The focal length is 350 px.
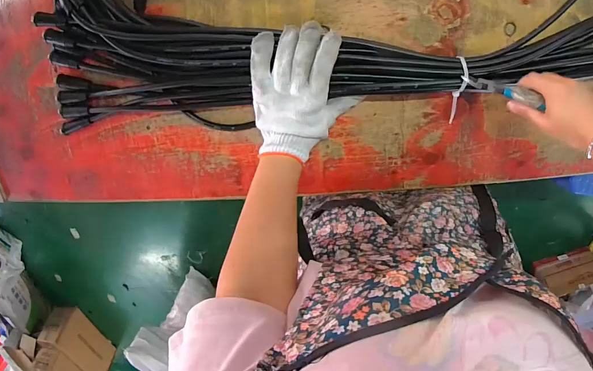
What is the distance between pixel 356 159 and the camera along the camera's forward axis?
0.49m

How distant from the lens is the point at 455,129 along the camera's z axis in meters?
0.45

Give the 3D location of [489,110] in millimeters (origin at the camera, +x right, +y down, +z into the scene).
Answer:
(270, -105, 434)

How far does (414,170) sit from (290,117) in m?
0.20

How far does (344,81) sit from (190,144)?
0.803 feet

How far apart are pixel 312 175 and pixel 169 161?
8.81 inches

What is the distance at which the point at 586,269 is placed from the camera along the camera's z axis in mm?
1269

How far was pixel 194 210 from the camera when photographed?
61.33 inches

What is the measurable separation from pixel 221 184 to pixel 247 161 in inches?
2.31

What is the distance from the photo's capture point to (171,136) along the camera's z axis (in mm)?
499

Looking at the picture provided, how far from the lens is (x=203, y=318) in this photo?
28.3cm

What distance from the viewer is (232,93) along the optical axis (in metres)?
0.45

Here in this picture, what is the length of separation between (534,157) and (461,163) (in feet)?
0.42

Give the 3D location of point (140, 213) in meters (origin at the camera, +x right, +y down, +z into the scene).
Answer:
(-0.722, 0.137, 1.497)

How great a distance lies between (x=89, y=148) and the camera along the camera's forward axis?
528 millimetres

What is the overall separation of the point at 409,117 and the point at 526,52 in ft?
0.61

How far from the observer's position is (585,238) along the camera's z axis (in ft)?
4.52

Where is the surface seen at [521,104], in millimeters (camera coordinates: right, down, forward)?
(256, -92, 336)
